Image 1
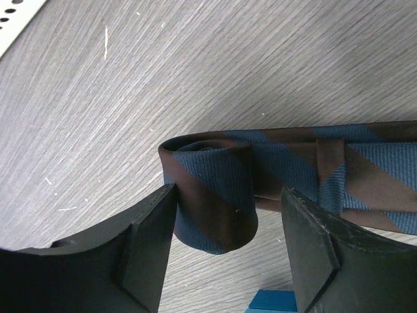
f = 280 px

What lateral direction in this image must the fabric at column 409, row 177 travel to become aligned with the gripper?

left

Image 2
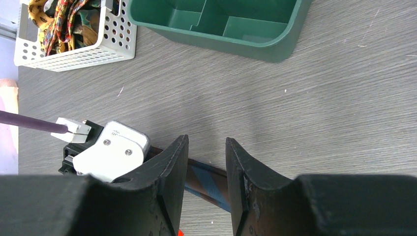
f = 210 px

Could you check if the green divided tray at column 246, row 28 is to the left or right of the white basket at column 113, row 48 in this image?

right

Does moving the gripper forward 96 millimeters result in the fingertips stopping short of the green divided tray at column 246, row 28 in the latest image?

Yes

